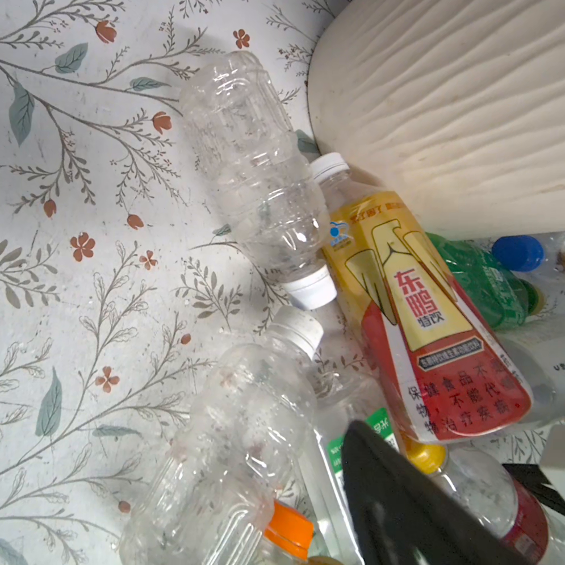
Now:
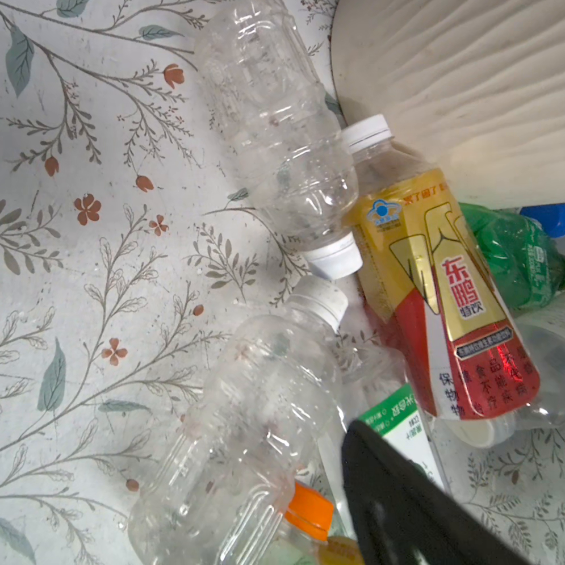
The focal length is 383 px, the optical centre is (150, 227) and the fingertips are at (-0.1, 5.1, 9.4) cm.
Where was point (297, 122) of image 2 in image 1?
[274, 166]
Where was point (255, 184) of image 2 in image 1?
[237, 221]
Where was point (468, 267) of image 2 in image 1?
[422, 278]
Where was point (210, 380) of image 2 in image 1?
[197, 405]
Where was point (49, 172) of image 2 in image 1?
[47, 213]
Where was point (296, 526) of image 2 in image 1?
[277, 544]
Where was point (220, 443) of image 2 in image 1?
[202, 465]
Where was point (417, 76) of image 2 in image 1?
[382, 122]
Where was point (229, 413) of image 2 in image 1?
[212, 437]
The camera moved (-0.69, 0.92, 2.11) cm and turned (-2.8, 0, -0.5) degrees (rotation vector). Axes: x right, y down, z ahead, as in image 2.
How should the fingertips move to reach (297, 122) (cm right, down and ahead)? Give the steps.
Same point in image 1: (274, 166)
Lens distortion: small, but non-square pixels can throw off triangulation
Depth ≈ 21.3 cm
Right of the camera ≈ 8.2 cm
Down from the camera ≈ -5.4 cm
From the fingertips = (right, down, depth) - fingertips = (8.2, -5.4, 21.3) - (-0.1, 5.1, 9.4) = (8.3, -10.5, 11.9) cm
If I closed now, would that point be between the fingertips? no
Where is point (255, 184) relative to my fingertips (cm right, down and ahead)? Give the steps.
Same point in image 1: (237, 221)
Lens distortion: small, but non-square pixels can throw off triangulation
Depth ≈ 23.9 cm
Right of the camera ≈ 6.5 cm
Down from the camera ≈ -2.5 cm
From the fingertips = (right, down, depth) - fingertips = (6.5, -2.5, 23.9) - (-0.1, 5.1, 9.4) = (6.6, -7.6, 14.5) cm
If I closed now, would that point be between the fingertips? no
